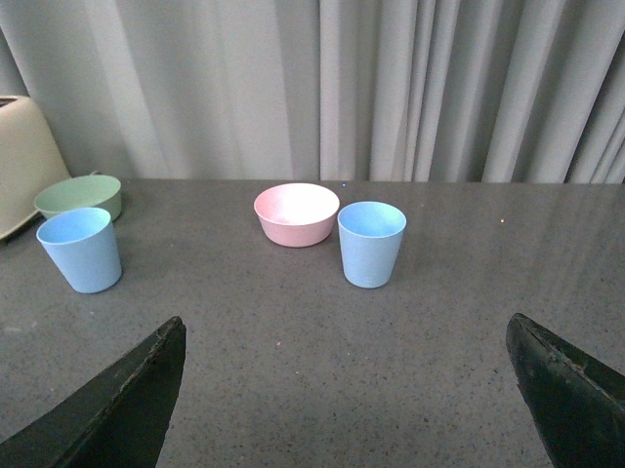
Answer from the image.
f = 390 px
Pixel (367, 215) is it farther from camera than pixel (531, 92)? Format: JSON
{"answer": false}
What is the distance between the camera and pixel (403, 55) in centimetres? Format: JSON
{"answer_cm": 56.5}
Pixel (210, 41) is how far from the camera in centimetres? Format: JSON
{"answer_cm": 60.3}
Does pixel (561, 411) or pixel (248, 267) sit farther from the camera? Format: JSON
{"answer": "pixel (248, 267)"}
